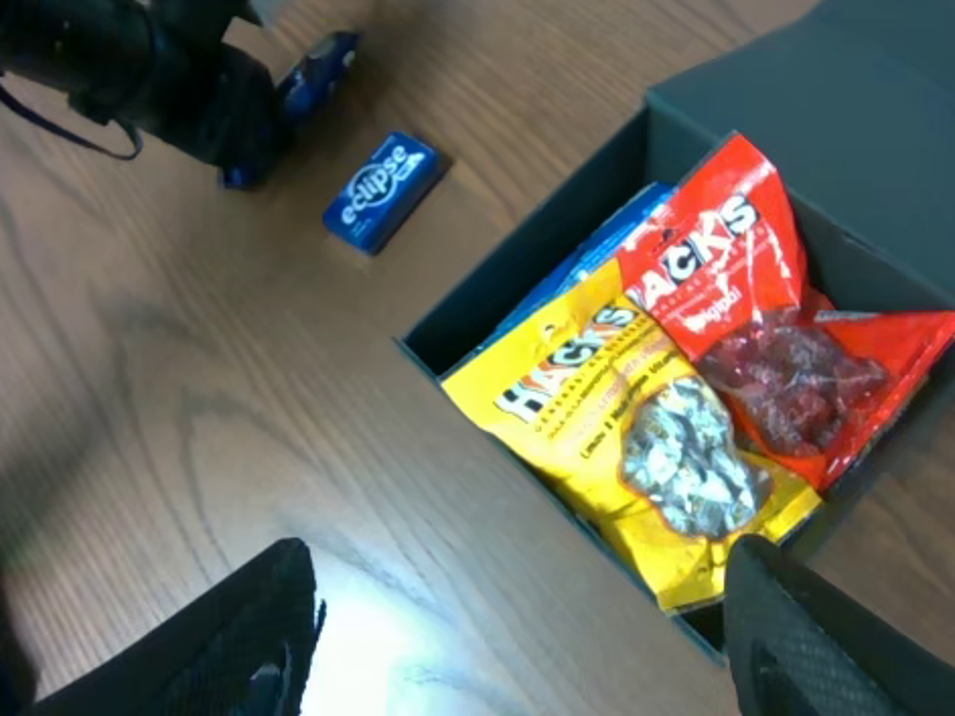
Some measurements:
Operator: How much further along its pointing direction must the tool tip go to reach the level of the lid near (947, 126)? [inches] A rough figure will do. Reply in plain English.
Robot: Only counting the approach direction, the lid near (947, 126) is forward of the fingertip plane by 13 inches.
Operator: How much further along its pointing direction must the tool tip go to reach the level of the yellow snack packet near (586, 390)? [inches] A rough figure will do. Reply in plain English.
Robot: Only counting the approach direction, the yellow snack packet near (586, 390) is forward of the fingertip plane by 7 inches.
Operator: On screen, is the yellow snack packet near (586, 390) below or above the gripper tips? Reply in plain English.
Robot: The yellow snack packet near (586, 390) appears above the gripper tips in the photo.
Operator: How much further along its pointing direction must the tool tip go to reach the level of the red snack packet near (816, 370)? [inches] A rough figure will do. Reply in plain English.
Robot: Only counting the approach direction, the red snack packet near (816, 370) is forward of the fingertip plane by 8 inches.
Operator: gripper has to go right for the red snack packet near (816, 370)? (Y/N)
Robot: Y
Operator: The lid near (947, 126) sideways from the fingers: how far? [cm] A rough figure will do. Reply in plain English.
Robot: The sideways correction needed to align the end effector with the lid near (947, 126) is 26 centimeters to the right.
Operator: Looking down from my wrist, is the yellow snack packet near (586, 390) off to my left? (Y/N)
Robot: N
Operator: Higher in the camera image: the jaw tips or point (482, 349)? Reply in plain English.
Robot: In the camera image, point (482, 349) appears higher than the jaw tips.
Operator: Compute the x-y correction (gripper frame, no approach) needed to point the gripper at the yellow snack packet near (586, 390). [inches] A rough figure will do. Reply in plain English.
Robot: The in-plane displacement from the gripper axis to the yellow snack packet near (586, 390) amounts to 1 inch to the right and 3 inches down.
